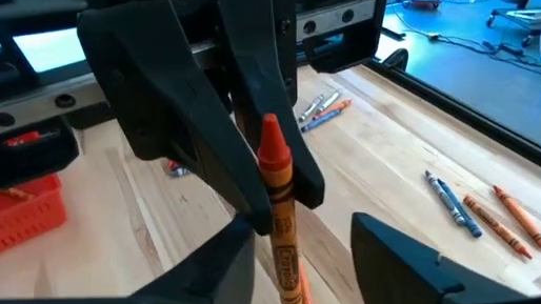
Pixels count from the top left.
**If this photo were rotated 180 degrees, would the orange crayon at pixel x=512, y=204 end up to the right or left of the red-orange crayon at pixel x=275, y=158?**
left

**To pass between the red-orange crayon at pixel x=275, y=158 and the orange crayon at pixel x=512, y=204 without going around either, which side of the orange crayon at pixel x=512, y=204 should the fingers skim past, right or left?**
left

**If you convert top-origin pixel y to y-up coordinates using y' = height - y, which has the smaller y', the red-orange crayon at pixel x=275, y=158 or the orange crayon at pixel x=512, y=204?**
the orange crayon

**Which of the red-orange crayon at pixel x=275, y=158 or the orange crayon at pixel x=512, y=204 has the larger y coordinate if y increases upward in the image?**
the red-orange crayon

